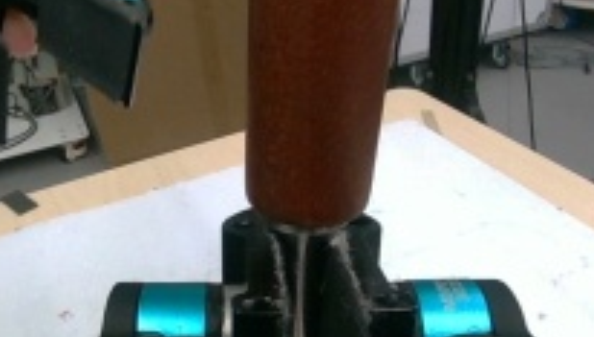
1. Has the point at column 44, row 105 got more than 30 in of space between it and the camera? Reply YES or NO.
YES.
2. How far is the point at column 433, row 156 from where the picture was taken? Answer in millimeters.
Estimated at 568 mm.
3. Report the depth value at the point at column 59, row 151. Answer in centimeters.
I'd estimate 201.5 cm.
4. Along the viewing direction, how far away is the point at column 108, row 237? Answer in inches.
It's 19.3 in away.
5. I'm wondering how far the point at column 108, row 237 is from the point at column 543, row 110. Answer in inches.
That's roughly 75.0 in.
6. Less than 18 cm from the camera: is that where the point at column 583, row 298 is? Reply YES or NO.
NO.
